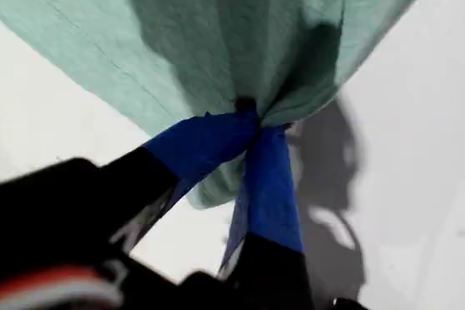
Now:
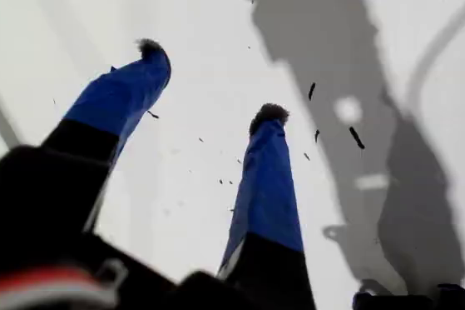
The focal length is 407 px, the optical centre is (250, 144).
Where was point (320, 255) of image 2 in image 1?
[199, 259]
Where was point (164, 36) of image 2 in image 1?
out of view
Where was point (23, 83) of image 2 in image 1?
out of view
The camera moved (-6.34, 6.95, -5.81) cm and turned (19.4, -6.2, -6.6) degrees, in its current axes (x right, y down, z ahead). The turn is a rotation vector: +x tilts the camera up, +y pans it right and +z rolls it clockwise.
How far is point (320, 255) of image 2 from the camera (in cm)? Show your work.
In image 1: (199, 259)
Lens distortion: small
Corrected for the turn = (199, 259) rotated by (-19.4, 6.2, 6.6) degrees = (215, 423)
Shift in y = 423 - 255 = 168 px
Pixels from centre = 423 - 144 = 279 px
Depth = (focal length · move down - pixels from centre · move ahead) / shift = (407 · 6.95 - 279 · (-5.81)) / 168 = (2828.65 - (-1620.99)) / 168 = 4449.64 / 168 = 26.5 cm
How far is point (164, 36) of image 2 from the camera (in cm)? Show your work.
In image 1: out of view, so can't triangulate
Depth by eye ≈ 24.5 cm
